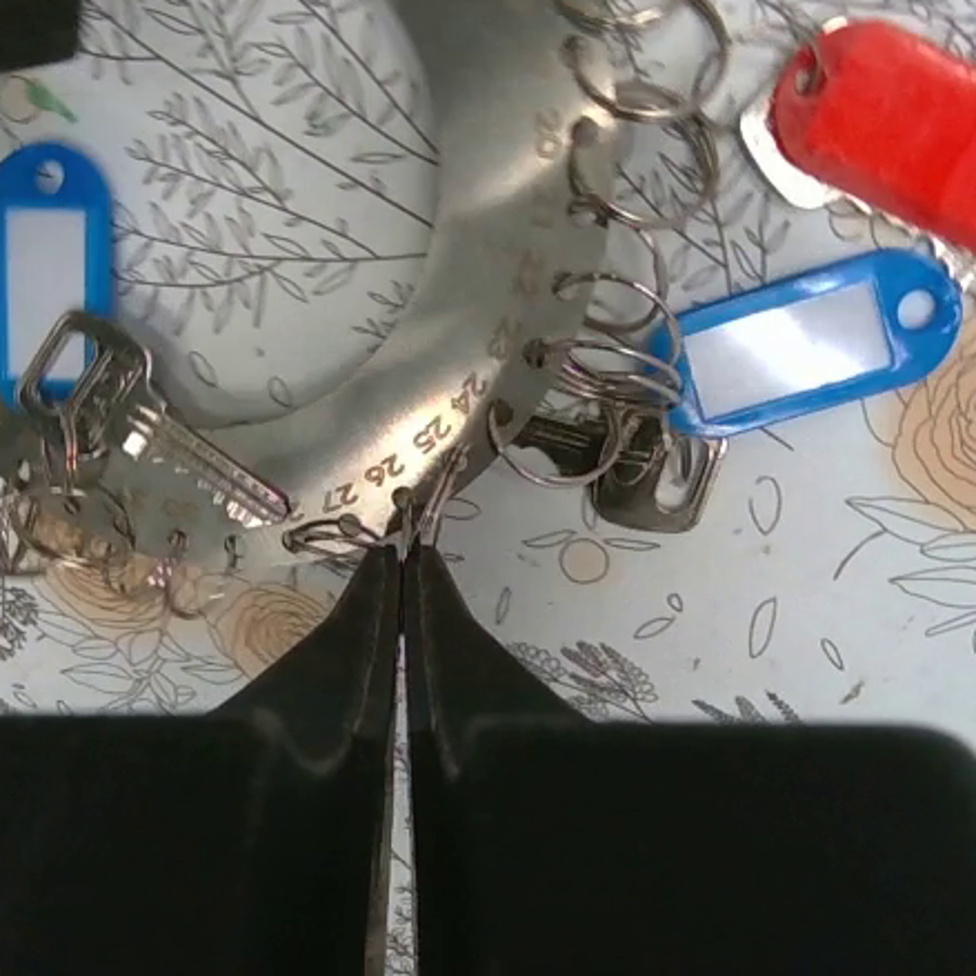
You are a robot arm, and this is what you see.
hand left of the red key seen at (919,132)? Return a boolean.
true
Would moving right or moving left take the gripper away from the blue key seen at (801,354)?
left
